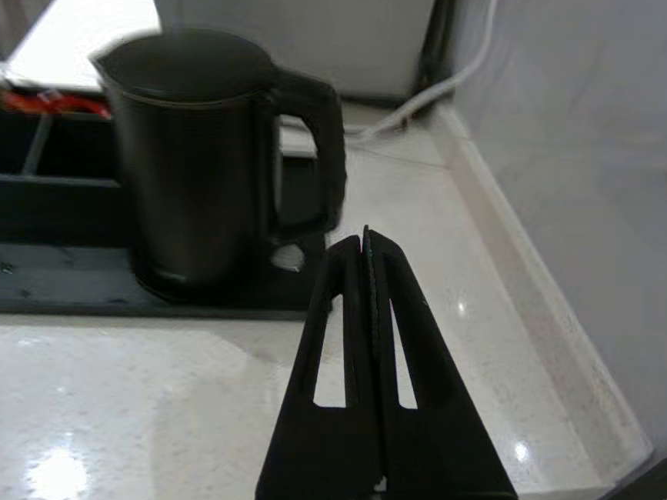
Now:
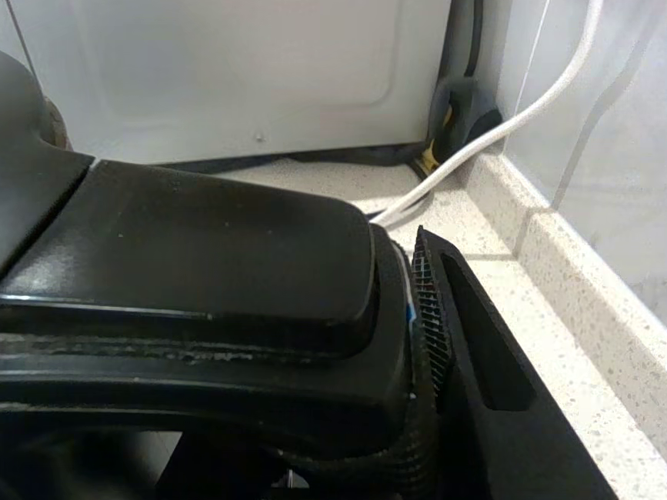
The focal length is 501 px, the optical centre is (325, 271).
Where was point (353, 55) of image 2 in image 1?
[369, 32]
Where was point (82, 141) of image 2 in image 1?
hidden
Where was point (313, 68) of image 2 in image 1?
[343, 37]
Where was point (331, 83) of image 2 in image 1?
[353, 48]
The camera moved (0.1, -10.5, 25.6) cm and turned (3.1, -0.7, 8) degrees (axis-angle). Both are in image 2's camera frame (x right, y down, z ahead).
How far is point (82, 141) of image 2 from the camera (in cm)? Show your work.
Match in image 1: hidden, so can't triangulate
Depth ≈ 38.9 cm
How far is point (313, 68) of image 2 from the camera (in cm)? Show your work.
Match in image 1: (343, 37)
Lens distortion: small
Without the rotation = (343, 37) rotated by (-3.1, 0.7, -8) degrees = (318, 68)
Disparity in x = 318 - 313 = 5 px, too small to triangulate
Depth ≈ 38.6 cm
